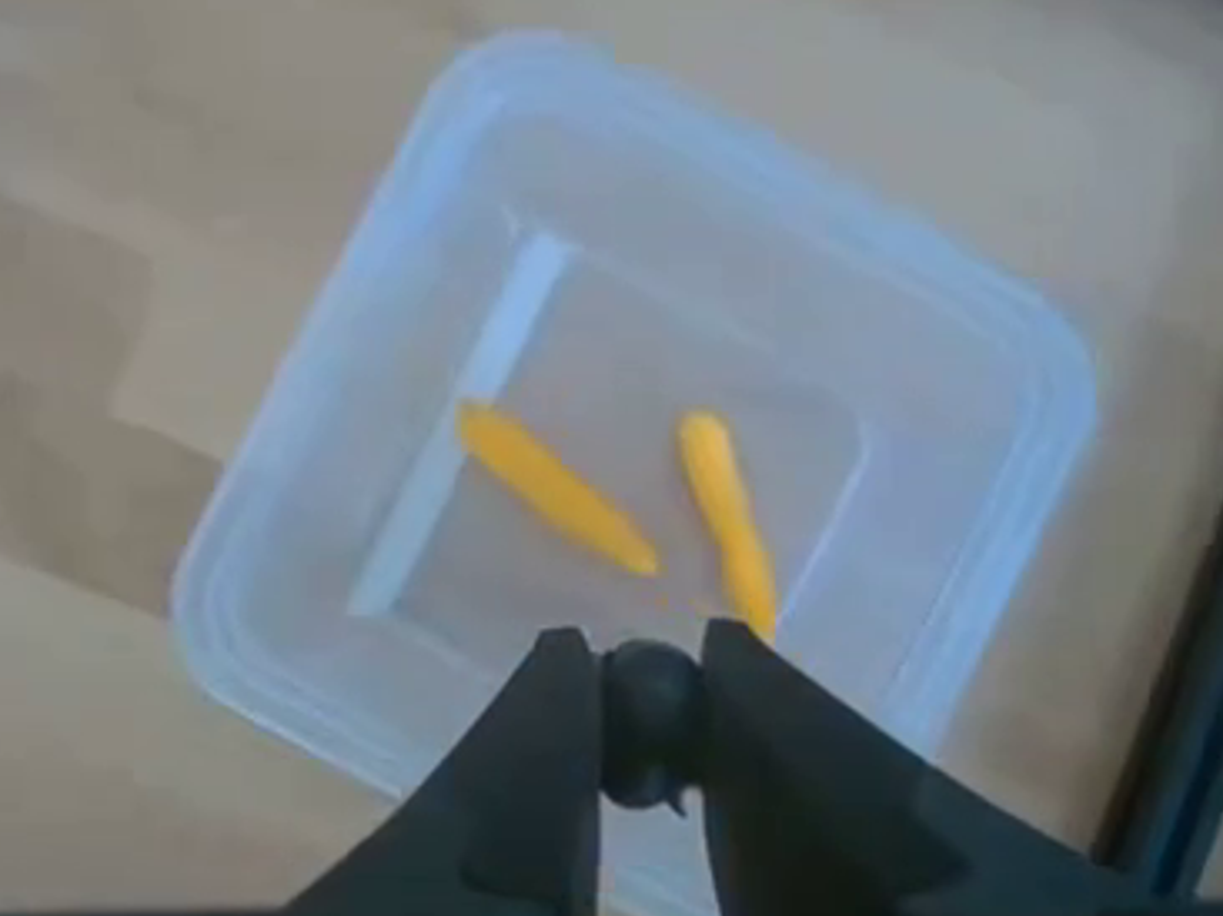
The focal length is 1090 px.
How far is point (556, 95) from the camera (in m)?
0.25
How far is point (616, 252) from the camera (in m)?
0.31
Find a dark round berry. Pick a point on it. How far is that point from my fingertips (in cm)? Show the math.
Where the fingertips would meet: pixel (663, 684), depth ≈ 10.9 cm
Dark round berry: pixel (653, 727), depth ≈ 9.6 cm
Ahead = object depth - fingertip depth = 9.6 - 10.9 = -1.3 cm
Right of the fingertips ≈ -0.2 cm
Down from the fingertips ≈ 0.2 cm
Distance = √(ahead² + right² + down²) = √((-1.3)² + (-0.2)² + 0.2²) = 1.3 cm
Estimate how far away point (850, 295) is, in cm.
31.4
